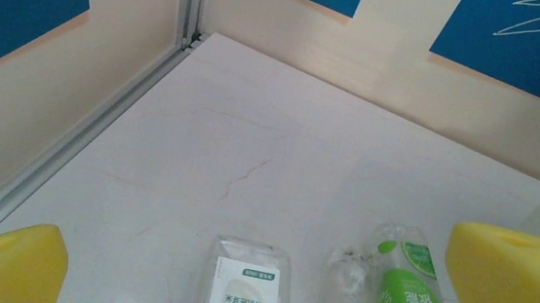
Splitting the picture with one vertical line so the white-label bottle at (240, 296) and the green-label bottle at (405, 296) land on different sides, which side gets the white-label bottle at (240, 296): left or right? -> left
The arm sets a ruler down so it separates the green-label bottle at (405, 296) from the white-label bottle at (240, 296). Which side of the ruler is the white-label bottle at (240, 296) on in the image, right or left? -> left
